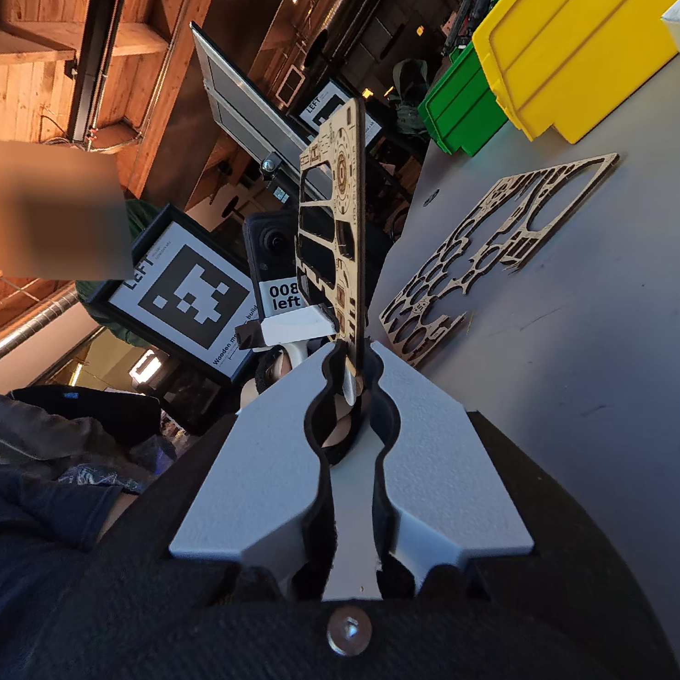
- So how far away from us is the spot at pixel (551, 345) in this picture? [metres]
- 0.172 metres
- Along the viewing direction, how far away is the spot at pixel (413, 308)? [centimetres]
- 33.7 centimetres
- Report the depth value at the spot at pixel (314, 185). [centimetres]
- 67.8 centimetres
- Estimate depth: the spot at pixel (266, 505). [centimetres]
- 7.0 centimetres
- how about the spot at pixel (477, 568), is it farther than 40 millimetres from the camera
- yes
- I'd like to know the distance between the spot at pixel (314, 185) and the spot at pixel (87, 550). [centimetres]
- 60.6 centimetres
